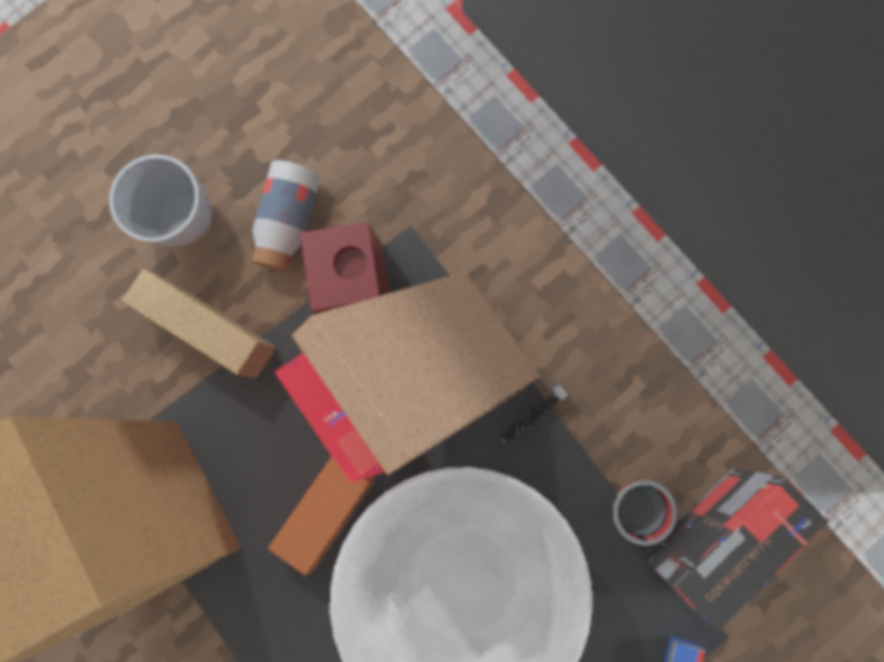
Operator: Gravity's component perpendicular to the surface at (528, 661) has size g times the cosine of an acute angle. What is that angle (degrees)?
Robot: 54 deg
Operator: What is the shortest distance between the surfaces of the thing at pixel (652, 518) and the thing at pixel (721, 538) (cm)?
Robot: 0.8cm
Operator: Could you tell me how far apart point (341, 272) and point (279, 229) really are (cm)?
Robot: 7.1cm
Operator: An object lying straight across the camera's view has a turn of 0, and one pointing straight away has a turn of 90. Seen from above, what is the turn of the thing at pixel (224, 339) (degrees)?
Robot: 32 deg
